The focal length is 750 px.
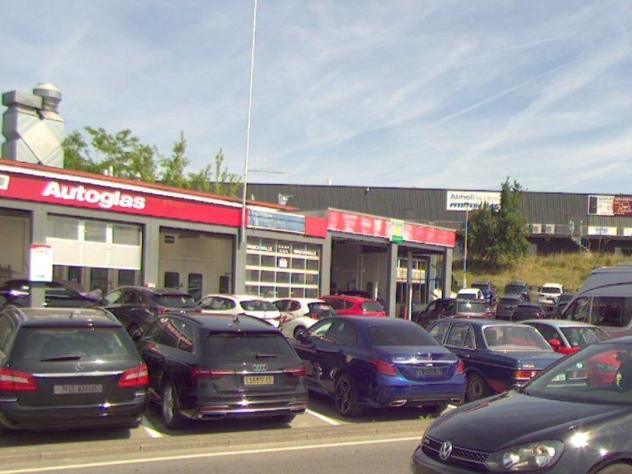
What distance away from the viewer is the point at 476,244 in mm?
72564

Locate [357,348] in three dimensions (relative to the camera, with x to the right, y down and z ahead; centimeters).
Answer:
(62, 157, 1083)

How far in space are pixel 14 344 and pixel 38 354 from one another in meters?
0.26

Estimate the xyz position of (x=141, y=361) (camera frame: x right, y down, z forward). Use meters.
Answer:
(-2.11, 1.48, 9.38)

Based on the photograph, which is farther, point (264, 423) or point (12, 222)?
point (12, 222)

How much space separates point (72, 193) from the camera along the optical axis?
2381 cm

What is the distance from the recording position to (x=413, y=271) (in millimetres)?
44715

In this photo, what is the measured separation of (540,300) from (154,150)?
26.9 m

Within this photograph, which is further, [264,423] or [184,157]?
[184,157]

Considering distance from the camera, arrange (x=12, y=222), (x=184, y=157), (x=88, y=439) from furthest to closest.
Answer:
(x=184, y=157) → (x=12, y=222) → (x=88, y=439)

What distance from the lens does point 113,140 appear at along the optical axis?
4777 cm

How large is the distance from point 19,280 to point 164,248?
353 inches

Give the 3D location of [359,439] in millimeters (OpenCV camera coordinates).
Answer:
(528, 2331, 8773)

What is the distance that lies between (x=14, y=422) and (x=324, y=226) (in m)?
23.7

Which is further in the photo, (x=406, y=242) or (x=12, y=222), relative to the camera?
(x=406, y=242)

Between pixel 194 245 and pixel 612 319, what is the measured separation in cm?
2170

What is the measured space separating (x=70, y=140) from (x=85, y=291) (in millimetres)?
22629

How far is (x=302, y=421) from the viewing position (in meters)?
9.69

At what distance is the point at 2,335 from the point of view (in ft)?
29.1

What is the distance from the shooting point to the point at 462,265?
217 ft

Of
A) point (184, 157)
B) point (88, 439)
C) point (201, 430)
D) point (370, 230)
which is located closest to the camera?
point (88, 439)

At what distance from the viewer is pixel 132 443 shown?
8468mm

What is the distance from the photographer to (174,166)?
4981 centimetres
